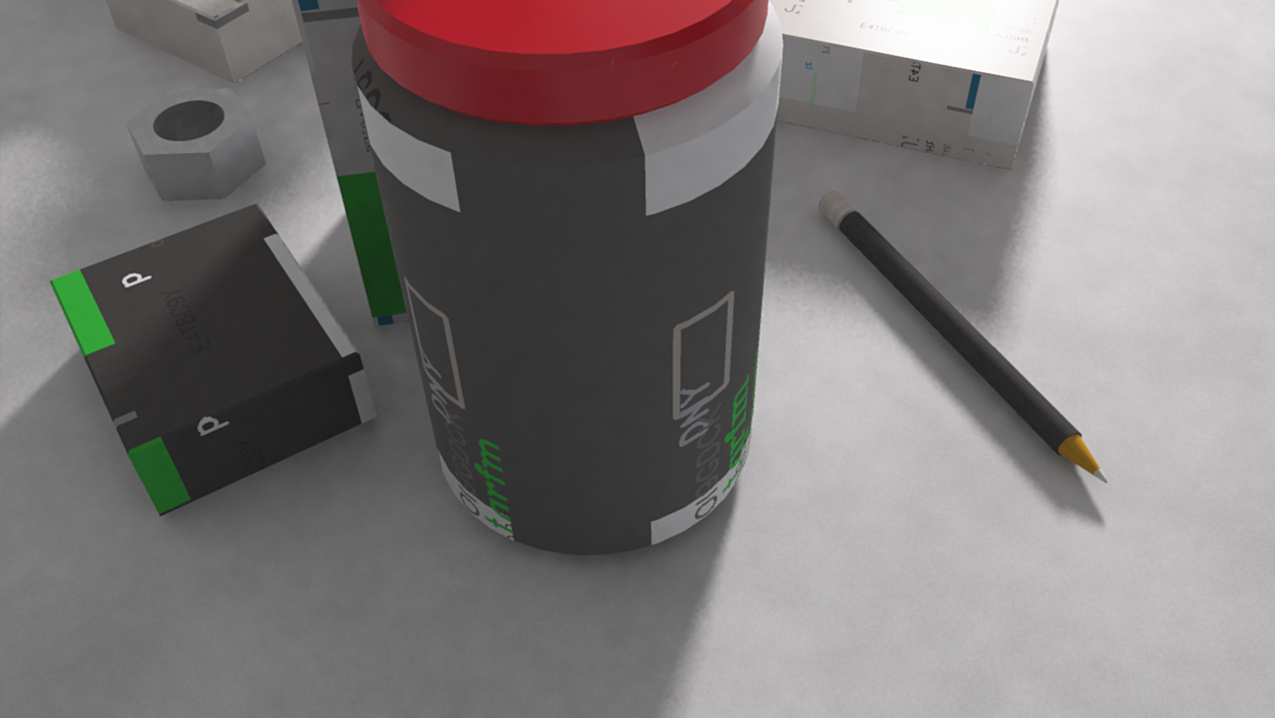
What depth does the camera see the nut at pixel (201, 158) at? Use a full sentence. From where the picture was taken, the nut at pixel (201, 158) is about 407 mm away.
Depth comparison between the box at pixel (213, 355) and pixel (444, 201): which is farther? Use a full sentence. Between the box at pixel (213, 355) and pixel (444, 201), the one lying at greater depth is the box at pixel (213, 355).
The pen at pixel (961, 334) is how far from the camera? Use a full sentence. From the viewpoint of this photo, the pen at pixel (961, 334) is 356 mm away.
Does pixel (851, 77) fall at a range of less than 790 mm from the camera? Yes.
